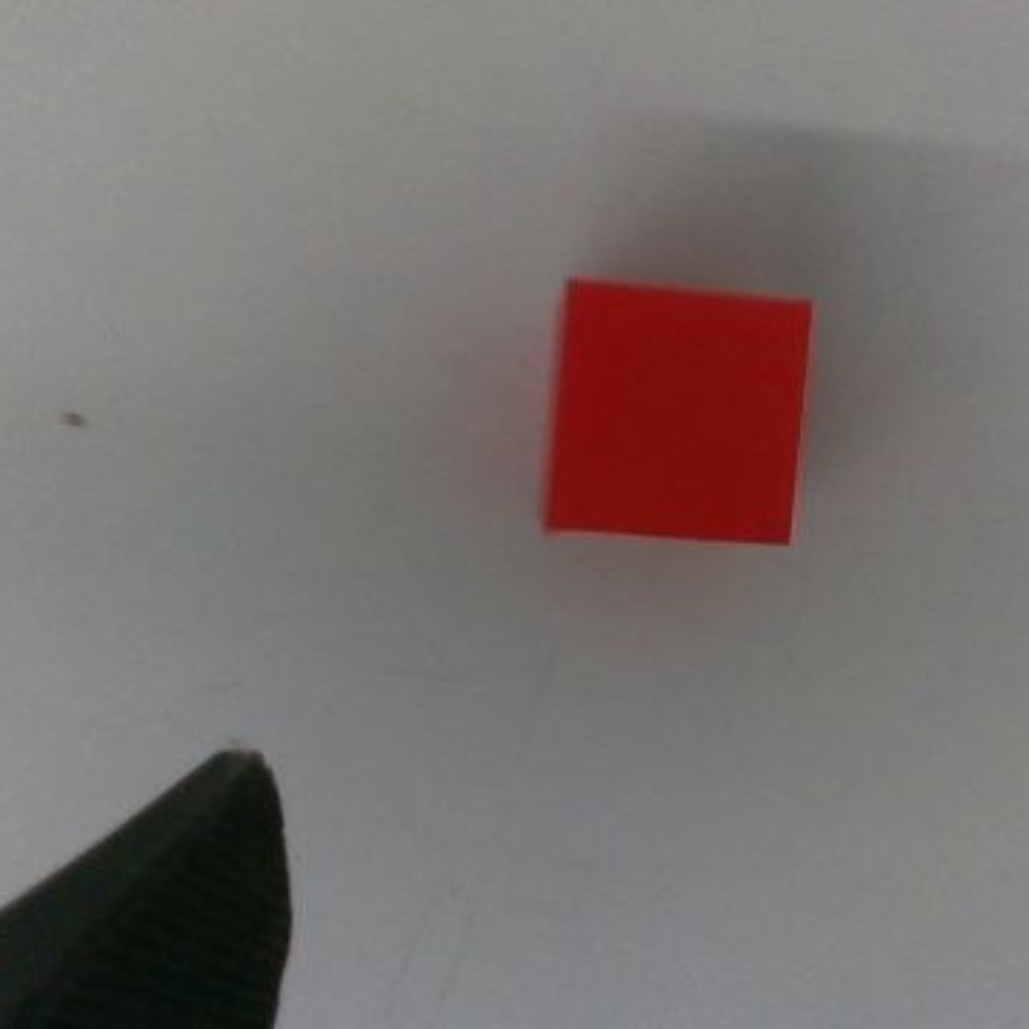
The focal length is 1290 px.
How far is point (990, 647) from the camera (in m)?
0.315
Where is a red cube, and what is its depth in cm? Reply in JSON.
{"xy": [675, 410], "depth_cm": 25.1}
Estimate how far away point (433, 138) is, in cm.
29.2
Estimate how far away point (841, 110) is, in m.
0.300
